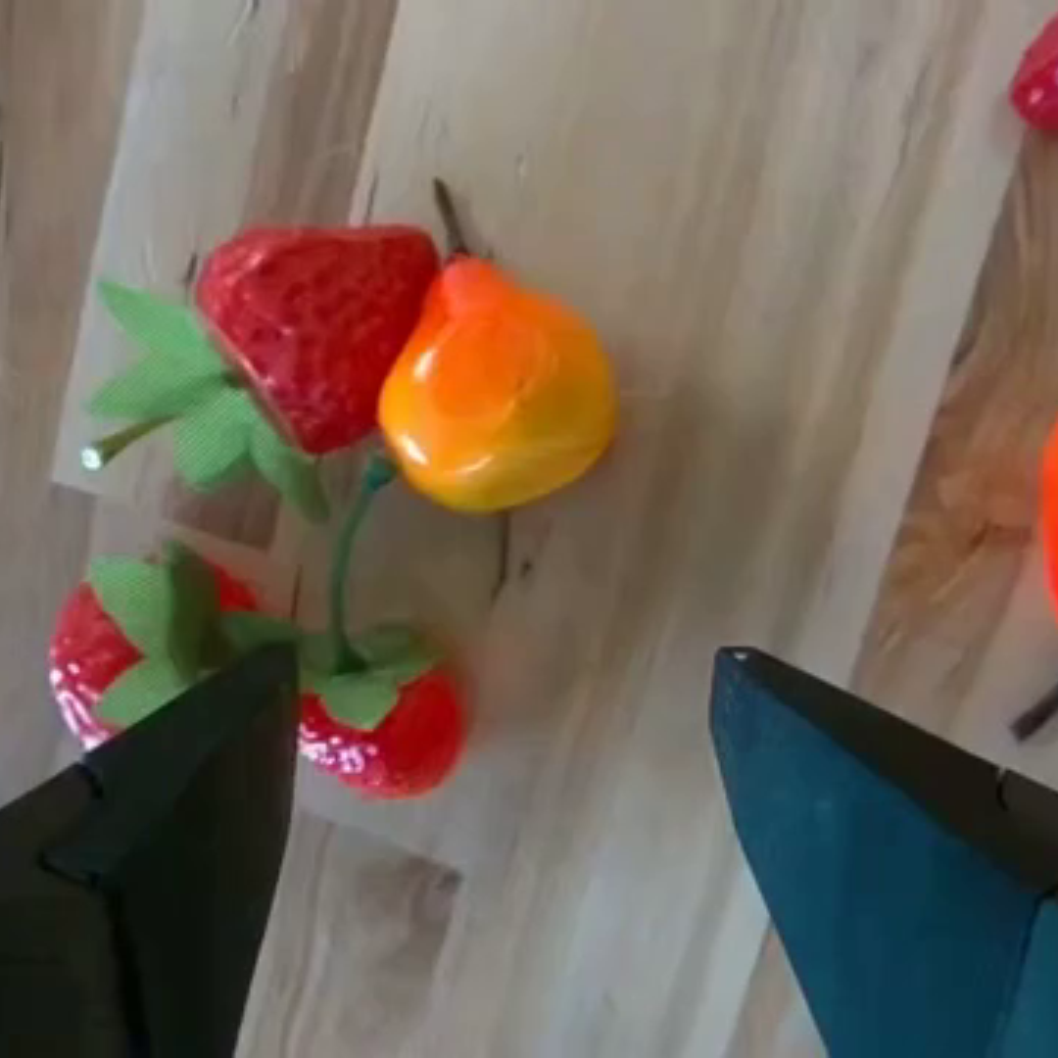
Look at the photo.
How far off is the orange fruit from whoever took this picture (inches)? Answer in a sentence. I'd say 4.5 inches.
To grasp the orange fruit, what opening width is needed (inches)? Tell me briefly. Looks like 1.1 inches.
